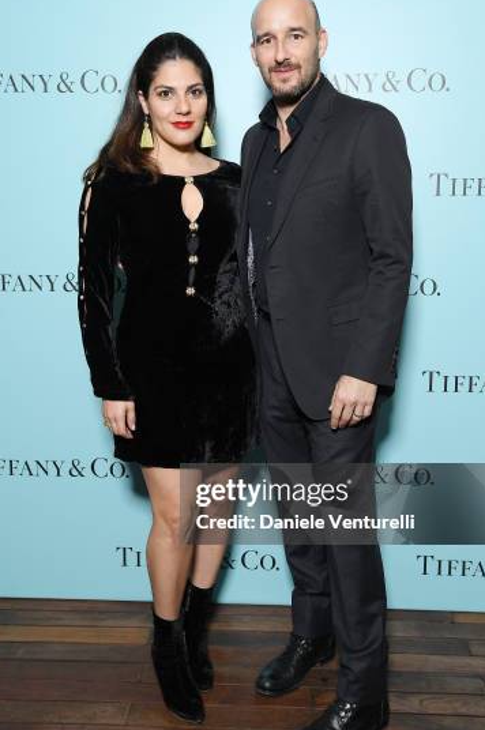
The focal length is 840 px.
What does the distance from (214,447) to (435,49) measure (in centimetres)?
128

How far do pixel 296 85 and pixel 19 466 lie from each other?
1.51m

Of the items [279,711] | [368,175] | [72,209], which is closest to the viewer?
[368,175]

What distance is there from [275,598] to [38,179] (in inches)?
59.6

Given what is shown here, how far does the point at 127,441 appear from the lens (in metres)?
2.08

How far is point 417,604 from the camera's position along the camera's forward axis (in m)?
2.72

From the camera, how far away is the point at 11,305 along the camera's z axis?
2.61 m

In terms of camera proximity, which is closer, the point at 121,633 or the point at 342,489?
the point at 342,489

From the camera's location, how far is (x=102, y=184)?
1990 millimetres

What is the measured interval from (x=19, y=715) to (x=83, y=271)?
1117 mm

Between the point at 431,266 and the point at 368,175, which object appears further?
the point at 431,266

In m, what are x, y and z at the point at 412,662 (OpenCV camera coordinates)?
(0.48, 0.84, 2.39)

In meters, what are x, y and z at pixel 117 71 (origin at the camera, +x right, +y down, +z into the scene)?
(-0.36, -0.85, 2.45)

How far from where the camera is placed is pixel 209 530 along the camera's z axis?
2260mm

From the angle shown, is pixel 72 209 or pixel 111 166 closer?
pixel 111 166

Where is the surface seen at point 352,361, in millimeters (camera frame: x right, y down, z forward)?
(239, -7, 1840)

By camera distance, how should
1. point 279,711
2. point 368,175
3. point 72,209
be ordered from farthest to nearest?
point 72,209, point 279,711, point 368,175

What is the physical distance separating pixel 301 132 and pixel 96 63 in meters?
0.86

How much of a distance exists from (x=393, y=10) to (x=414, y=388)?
1.09m

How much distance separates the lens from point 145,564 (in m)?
2.75

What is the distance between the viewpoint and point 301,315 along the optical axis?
190cm

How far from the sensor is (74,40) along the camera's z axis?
244 cm

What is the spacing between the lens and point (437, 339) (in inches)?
99.8
